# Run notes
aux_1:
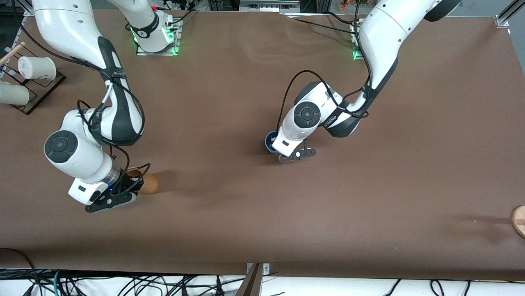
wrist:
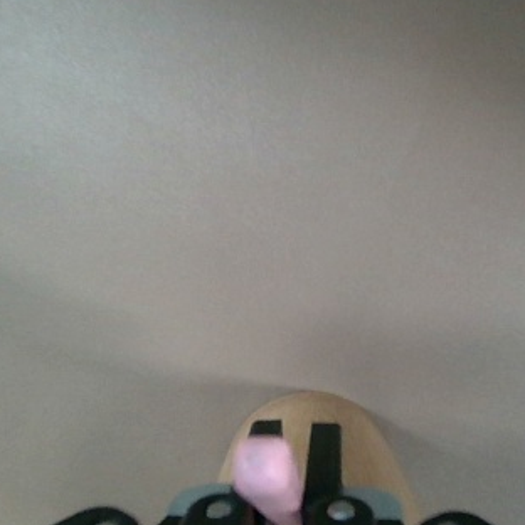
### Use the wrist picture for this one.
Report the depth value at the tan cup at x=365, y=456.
About 29cm.

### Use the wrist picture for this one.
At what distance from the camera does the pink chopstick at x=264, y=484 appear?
About 13cm.

